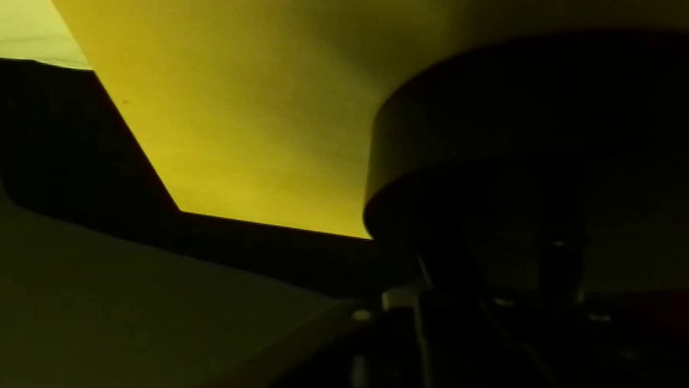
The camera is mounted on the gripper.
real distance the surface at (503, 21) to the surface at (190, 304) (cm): 221.7
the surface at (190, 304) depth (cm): 218.7
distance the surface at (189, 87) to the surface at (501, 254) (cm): 10.8
